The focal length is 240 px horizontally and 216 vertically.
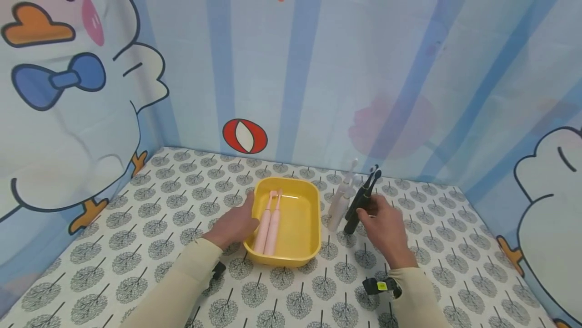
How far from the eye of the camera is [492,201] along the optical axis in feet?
2.232

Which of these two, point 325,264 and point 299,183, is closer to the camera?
point 325,264

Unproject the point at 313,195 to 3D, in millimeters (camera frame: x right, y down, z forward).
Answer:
(56, 90, 609)

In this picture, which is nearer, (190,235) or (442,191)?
(190,235)

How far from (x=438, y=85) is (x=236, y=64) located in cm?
49.6

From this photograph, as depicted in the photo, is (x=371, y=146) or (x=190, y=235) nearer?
(x=190, y=235)

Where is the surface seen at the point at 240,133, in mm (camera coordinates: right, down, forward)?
(-156, -104, 720)

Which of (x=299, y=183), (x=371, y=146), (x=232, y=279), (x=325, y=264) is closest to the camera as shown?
(x=232, y=279)

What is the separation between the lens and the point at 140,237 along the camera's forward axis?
0.510 metres

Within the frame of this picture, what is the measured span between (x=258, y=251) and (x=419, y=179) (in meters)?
0.590

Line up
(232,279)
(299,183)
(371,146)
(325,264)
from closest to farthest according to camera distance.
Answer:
(232,279) → (325,264) → (299,183) → (371,146)

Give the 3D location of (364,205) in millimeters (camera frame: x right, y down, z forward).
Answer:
(159, 99, 515)

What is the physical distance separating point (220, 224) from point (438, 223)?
0.585 metres

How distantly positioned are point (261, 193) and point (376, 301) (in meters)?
0.368

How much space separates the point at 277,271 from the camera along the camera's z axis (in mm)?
491

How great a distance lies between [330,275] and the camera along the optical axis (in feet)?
1.633

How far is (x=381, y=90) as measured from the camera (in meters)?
0.589

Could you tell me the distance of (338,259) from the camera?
52.9cm

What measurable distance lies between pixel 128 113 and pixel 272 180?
1.342 feet

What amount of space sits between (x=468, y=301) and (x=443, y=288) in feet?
0.164

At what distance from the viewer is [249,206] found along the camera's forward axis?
0.503 metres

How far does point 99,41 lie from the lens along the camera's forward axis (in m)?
0.455

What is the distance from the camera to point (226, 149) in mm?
768
